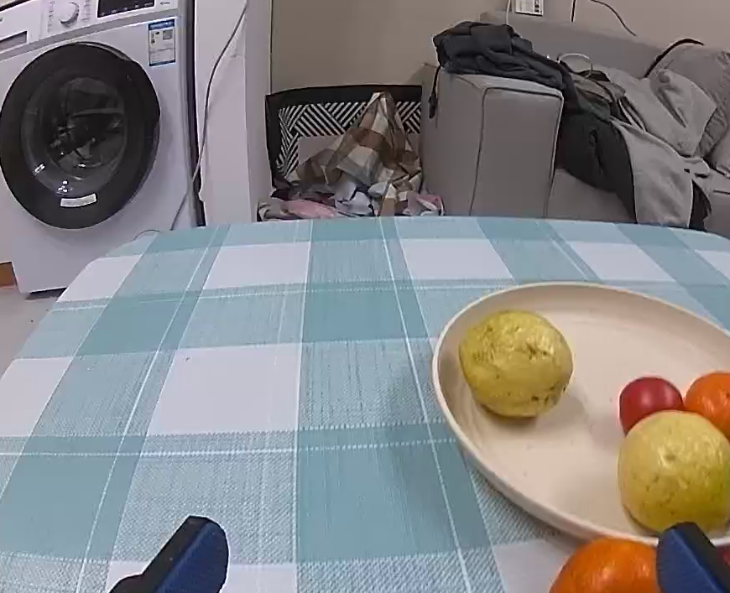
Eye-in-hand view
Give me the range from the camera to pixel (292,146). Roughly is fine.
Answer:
The depth is 67 inches.
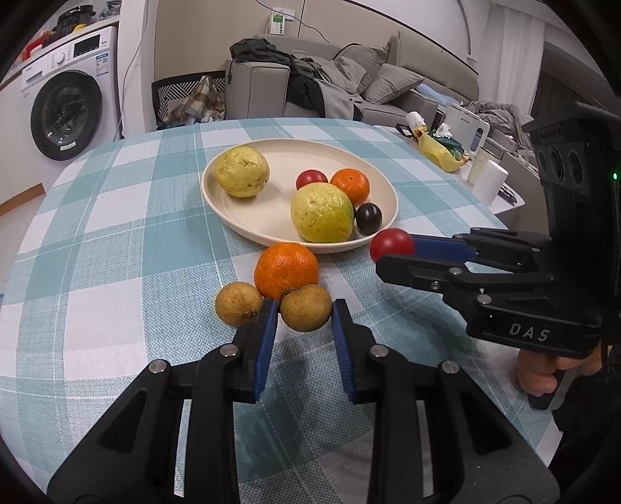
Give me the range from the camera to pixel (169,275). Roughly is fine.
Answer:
The depth is 6 inches.
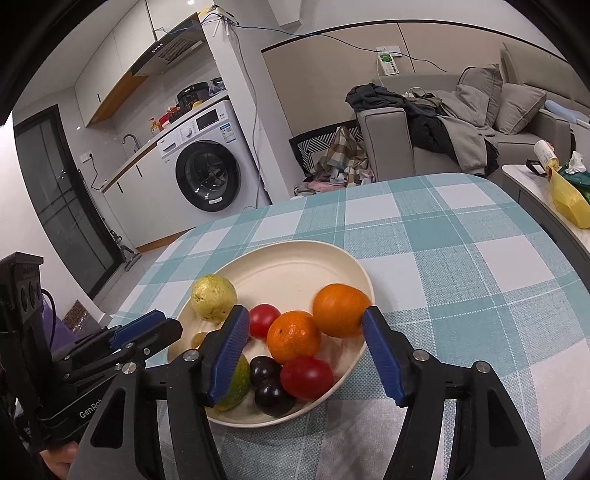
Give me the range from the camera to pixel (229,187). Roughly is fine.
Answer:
The depth is 49 inches.
